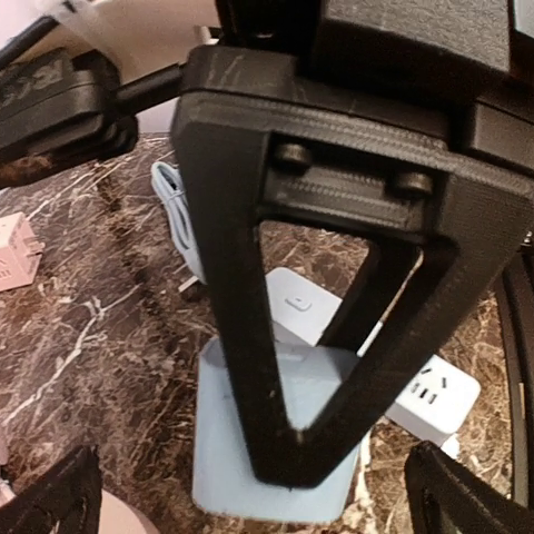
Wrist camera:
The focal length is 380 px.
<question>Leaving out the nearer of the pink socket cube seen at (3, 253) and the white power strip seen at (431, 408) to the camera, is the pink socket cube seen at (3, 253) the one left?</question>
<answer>yes</answer>
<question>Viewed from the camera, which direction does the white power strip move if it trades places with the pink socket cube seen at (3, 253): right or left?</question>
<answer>left</answer>
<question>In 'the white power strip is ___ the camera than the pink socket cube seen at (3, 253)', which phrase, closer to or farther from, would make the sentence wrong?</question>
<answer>farther from</answer>
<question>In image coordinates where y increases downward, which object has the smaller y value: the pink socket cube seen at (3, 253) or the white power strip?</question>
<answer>the pink socket cube</answer>
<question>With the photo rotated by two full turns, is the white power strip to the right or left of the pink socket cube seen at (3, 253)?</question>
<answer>right</answer>
